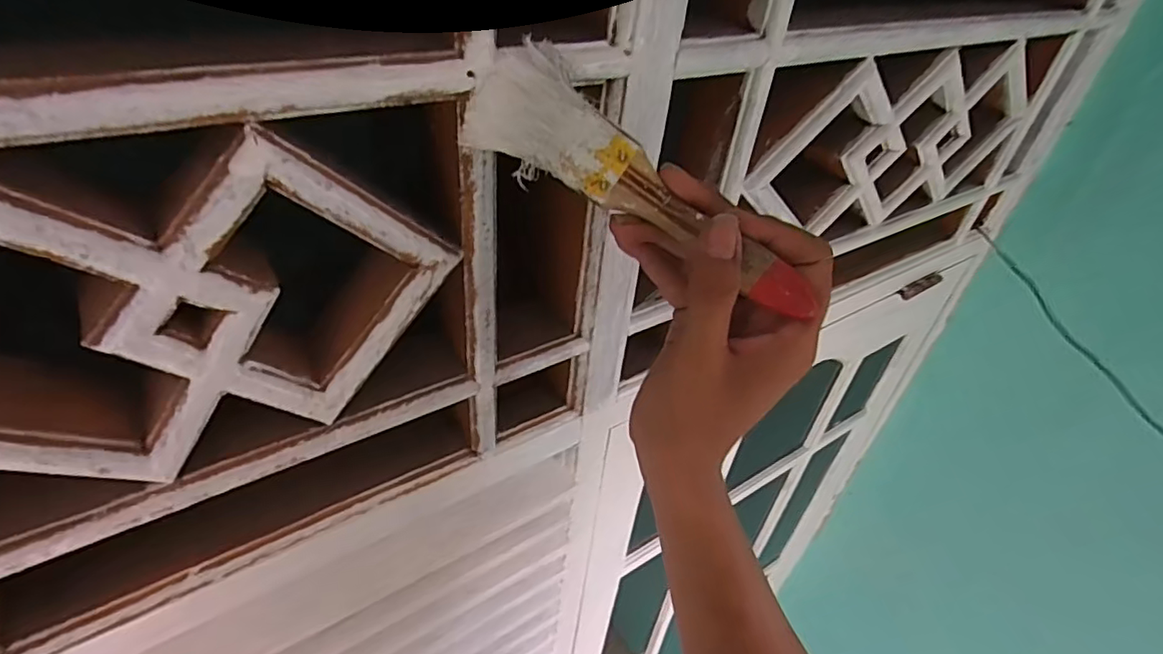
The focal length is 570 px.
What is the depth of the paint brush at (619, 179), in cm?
24.6
